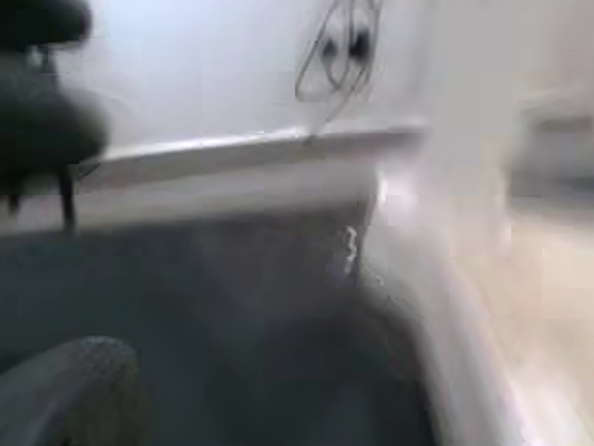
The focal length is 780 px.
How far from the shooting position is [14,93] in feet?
0.525

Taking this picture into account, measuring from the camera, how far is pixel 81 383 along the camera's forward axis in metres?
0.081

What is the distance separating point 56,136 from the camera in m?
0.165

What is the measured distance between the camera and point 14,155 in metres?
0.164

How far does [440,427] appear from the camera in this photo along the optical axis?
0.931ft

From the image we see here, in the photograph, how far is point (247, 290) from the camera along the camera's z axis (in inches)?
12.85

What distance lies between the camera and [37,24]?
22.6 centimetres

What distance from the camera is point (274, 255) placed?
1.153ft
